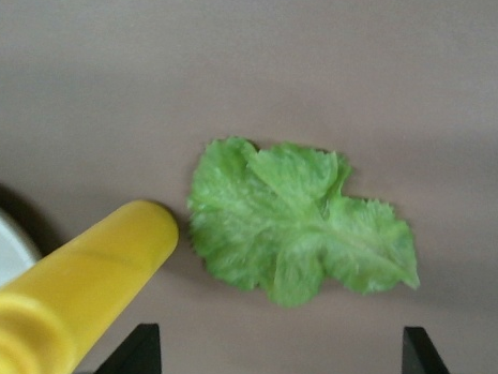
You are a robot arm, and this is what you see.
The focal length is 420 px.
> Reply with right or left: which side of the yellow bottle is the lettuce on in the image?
right
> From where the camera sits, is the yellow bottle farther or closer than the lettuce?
closer
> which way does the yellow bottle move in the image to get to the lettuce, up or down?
up
